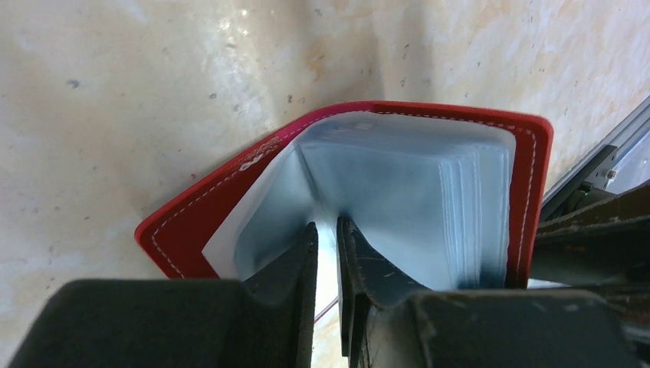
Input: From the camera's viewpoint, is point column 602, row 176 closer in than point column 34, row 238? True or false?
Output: False.
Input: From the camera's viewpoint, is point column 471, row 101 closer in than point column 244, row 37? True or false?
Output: False.
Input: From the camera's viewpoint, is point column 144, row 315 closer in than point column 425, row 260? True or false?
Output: True.
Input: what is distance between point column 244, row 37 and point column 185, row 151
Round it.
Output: 4 cm.
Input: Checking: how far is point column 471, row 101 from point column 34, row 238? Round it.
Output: 20 cm.
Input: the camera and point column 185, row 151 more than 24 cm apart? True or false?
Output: False.
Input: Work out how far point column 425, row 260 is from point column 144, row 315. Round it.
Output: 10 cm.
